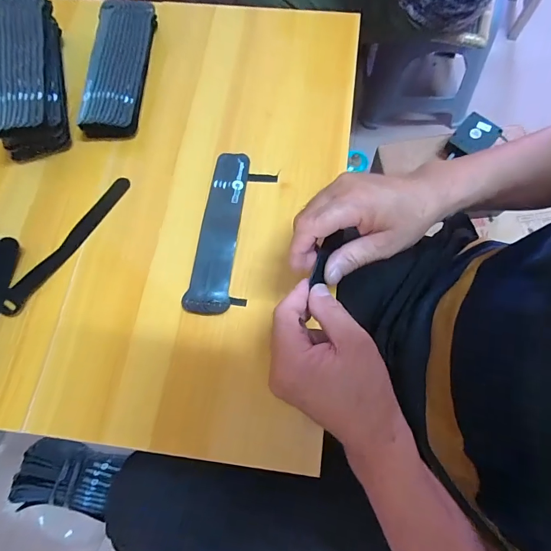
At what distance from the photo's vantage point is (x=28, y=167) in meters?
0.46

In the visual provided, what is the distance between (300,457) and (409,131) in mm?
968

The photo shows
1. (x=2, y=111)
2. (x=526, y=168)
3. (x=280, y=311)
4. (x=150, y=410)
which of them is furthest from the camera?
(x=2, y=111)

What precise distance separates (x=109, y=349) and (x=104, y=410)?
5.8cm

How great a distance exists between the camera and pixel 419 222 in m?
0.29

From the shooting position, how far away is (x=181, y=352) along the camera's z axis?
387 mm

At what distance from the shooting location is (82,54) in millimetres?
521

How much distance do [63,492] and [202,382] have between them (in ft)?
1.92

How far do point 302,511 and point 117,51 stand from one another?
0.61m

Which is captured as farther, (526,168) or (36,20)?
(36,20)

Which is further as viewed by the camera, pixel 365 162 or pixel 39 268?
pixel 365 162

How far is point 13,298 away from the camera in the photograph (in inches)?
16.00

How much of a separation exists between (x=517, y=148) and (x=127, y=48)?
481mm

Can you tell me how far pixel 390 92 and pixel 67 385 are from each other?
3.159ft

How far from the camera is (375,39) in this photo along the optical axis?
0.71 metres

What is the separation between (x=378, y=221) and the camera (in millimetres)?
282

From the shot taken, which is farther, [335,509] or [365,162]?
[365,162]

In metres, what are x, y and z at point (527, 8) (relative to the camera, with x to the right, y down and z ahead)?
(0.756, -0.799, 1.018)

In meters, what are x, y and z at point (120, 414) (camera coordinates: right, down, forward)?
(-0.151, 0.136, 0.362)

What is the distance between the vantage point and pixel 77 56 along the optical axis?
520mm

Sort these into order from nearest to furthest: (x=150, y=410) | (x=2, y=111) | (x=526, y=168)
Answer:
(x=526, y=168), (x=150, y=410), (x=2, y=111)

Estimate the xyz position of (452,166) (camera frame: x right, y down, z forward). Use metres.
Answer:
(0.162, -0.100, 0.316)

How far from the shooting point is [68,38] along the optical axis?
0.52 metres
